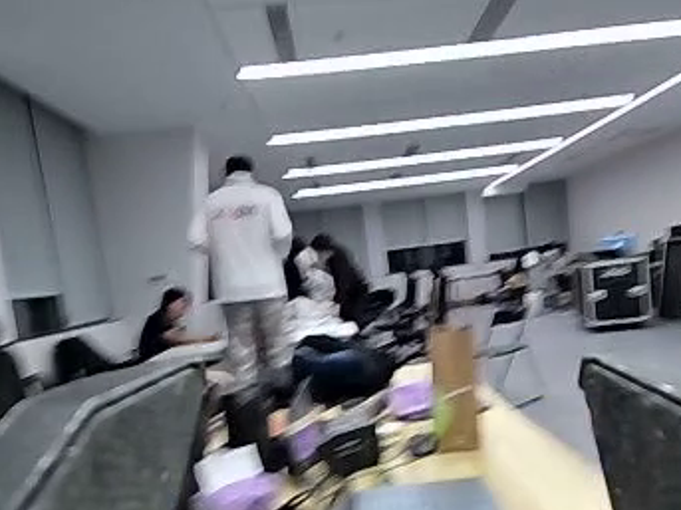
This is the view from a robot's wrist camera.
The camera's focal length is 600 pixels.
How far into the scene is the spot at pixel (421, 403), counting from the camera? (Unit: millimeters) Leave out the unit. 1528
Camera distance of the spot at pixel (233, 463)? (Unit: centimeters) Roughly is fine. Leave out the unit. 109
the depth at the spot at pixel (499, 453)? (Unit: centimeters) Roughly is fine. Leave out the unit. 118
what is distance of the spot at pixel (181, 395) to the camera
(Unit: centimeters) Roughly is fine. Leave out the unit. 9
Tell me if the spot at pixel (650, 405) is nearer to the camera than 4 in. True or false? True.
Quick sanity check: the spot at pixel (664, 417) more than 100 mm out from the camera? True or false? False.
